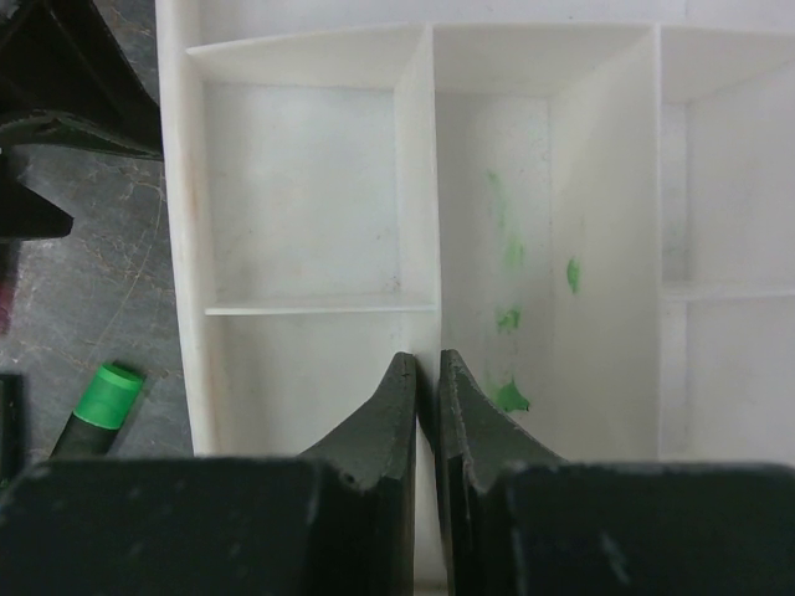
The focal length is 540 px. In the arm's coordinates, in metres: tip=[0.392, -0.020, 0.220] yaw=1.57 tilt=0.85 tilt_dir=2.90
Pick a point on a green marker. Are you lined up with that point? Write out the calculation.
Green marker: at (96, 419)
Spot straight below the gripper: (410, 345)
Gap right in the picture ≈ -0.153 m
Gap up in the picture ≈ -0.065 m
Picture right, in the arm's axes = (cos(yaw), sin(yaw)) = (cos(1.57), sin(1.57)) = (0.001, 1.000)
Picture up, in the arm's axes = (-sin(yaw), cos(yaw)) = (-1.000, 0.001)
Move = gap right × picture right + gap up × picture up = -0.153 × (0.001, 1.000) + (-0.065) × (-1.000, 0.001) = (0.065, -0.153) m
Goal = tip + move = (0.392, -0.020) + (0.065, -0.153) = (0.457, -0.173) m
Length of the move = √(0.065² + (-0.153)²) = 0.166 m
Lined up (within 0.02 m)? 0.166 ≥ 0.02, so no
